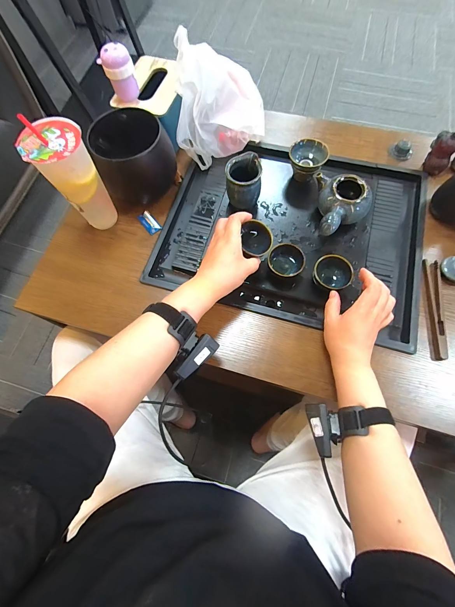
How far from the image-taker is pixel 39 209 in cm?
125.8

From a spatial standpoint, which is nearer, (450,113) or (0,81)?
(0,81)

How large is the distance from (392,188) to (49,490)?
2.362ft

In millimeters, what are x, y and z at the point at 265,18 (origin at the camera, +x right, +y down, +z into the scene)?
(251, -1886, 1843)

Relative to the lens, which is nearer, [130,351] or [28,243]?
[130,351]

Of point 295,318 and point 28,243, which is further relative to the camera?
point 28,243

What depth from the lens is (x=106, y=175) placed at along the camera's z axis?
0.488m

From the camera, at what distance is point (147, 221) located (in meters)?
0.556

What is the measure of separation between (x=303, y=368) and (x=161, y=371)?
0.229m

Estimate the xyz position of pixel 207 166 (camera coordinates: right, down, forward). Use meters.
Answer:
(-0.044, -0.302, 0.615)

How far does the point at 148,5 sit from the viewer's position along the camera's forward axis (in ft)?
5.963

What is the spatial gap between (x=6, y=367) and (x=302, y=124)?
4.279ft

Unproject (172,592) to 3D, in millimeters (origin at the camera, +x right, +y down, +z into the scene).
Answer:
(-43, 224, 215)

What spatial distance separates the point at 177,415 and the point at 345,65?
2.131 metres

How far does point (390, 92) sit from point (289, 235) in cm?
167.2

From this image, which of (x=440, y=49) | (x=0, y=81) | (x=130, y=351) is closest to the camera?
(x=130, y=351)

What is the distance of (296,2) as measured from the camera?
1990 mm

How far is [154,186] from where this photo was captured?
1.772 ft

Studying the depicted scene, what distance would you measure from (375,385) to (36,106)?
1.526 meters

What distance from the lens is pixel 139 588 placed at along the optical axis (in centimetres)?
20.8

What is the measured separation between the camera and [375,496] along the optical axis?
12.14 inches

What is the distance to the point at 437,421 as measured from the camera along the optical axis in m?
0.416

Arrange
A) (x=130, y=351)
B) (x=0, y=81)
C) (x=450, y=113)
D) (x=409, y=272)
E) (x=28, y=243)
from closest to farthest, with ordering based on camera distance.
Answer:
(x=130, y=351) → (x=409, y=272) → (x=0, y=81) → (x=28, y=243) → (x=450, y=113)
